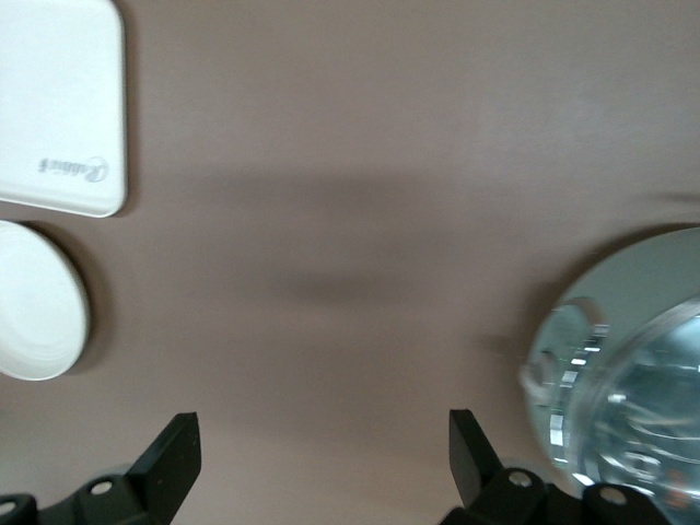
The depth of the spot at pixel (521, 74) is 13.3 in.
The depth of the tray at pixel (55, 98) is 17.3 in.
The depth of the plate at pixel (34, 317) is 20.3 in.
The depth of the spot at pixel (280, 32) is 14.7 in.
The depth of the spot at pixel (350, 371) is 17.3 in.
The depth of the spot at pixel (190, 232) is 17.5 in.
